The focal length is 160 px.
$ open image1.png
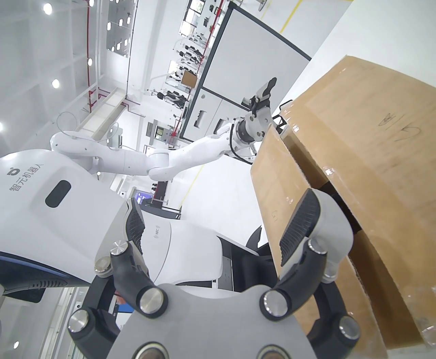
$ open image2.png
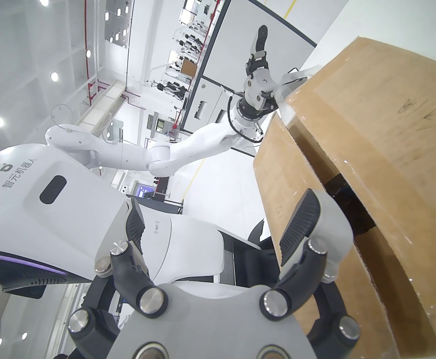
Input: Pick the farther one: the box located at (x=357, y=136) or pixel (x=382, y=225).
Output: the box located at (x=357, y=136)
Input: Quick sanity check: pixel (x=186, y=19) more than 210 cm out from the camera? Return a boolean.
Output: true
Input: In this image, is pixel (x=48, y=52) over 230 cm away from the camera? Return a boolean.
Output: true
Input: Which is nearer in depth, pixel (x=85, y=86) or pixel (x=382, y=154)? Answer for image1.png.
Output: pixel (x=382, y=154)
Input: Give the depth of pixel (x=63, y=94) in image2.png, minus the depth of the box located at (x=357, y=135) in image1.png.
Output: 373.4 cm
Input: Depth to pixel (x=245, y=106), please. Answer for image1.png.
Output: 90.6 cm
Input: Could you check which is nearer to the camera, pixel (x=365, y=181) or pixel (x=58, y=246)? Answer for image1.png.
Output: pixel (x=365, y=181)
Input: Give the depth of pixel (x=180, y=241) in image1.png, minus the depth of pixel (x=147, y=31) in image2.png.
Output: -376.3 cm
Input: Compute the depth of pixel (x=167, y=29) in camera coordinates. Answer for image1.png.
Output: 417.9 cm
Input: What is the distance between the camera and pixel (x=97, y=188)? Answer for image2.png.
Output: 37.7 cm
